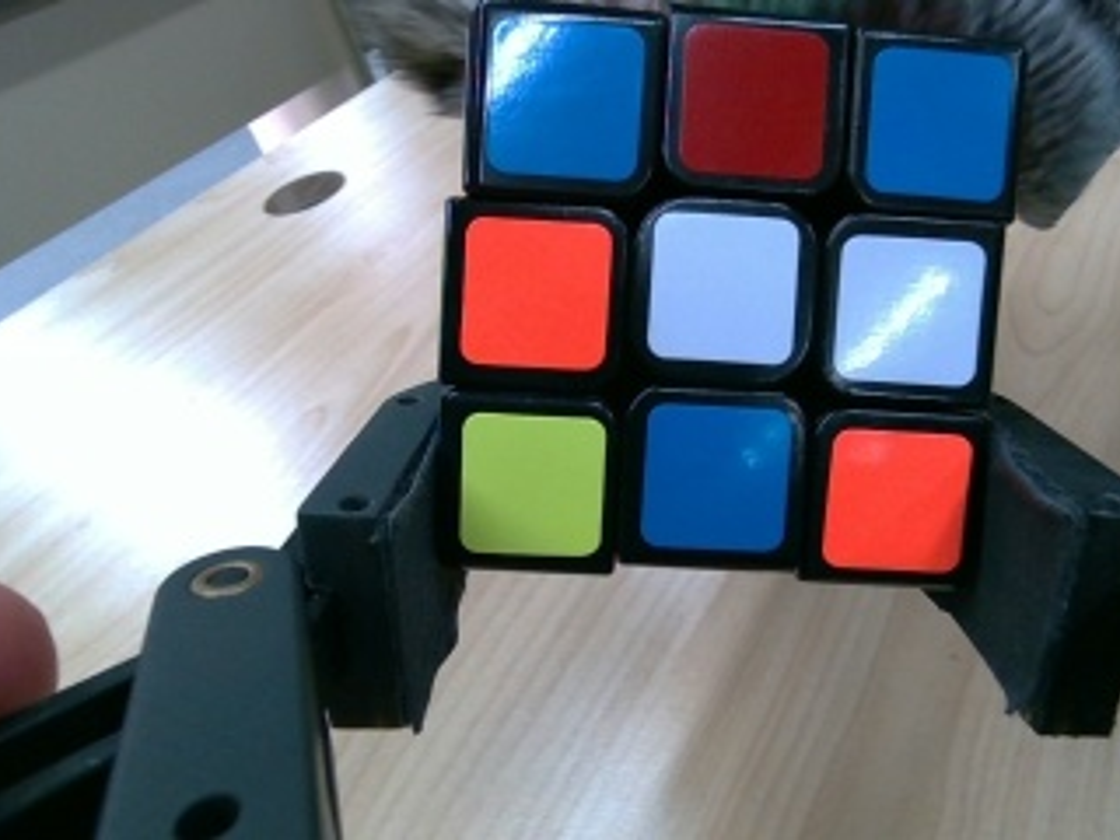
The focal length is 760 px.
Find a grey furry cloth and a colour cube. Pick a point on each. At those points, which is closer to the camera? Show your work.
Grey furry cloth: pixel (1114, 50), depth ≈ 10.6 cm
Colour cube: pixel (733, 215), depth ≈ 8.1 cm
Depths: 8.1 < 10.6
Closer: colour cube
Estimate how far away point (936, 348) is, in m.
0.082
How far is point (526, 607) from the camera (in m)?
0.204
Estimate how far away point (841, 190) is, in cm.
8.2
